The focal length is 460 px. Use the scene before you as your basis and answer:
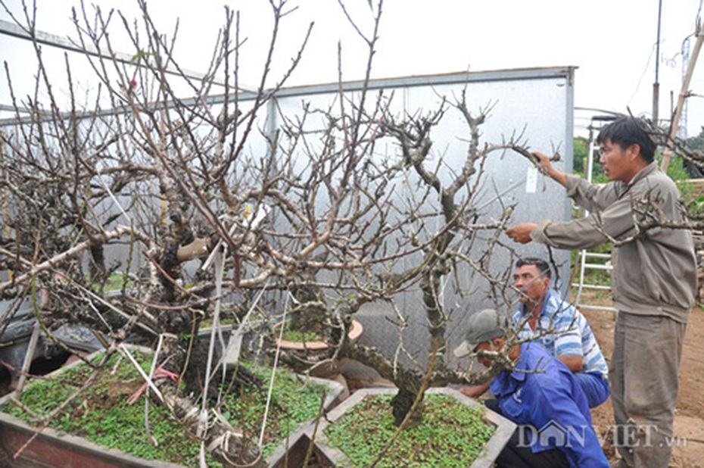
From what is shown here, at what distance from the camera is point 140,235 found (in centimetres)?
150

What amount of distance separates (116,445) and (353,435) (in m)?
1.11

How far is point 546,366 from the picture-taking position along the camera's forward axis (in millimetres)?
2297

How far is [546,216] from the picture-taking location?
410 cm

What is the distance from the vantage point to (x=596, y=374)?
2.78m

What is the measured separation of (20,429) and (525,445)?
2.51m

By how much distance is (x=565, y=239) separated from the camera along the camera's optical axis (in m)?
2.67

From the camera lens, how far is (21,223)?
3.00m

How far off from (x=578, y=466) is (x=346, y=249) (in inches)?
64.0

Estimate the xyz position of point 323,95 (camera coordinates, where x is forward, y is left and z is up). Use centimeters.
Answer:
(496, 30, 149)

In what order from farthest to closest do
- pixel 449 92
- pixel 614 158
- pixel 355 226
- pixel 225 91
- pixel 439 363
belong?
pixel 449 92, pixel 614 158, pixel 439 363, pixel 355 226, pixel 225 91

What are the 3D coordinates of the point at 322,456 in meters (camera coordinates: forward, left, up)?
(2.20, 0.14, -1.05)

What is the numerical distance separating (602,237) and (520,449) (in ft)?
3.93

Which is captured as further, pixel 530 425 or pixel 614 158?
pixel 614 158

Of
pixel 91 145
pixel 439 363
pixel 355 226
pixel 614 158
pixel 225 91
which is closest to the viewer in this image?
pixel 225 91

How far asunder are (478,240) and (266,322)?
9.90 feet

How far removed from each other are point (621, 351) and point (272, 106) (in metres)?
3.99

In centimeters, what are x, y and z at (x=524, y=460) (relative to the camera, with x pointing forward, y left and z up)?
(236, -88, -115)

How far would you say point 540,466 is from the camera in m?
2.30

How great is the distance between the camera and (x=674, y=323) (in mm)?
2602

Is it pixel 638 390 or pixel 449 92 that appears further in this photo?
pixel 449 92

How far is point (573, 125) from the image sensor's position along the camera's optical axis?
3.90m
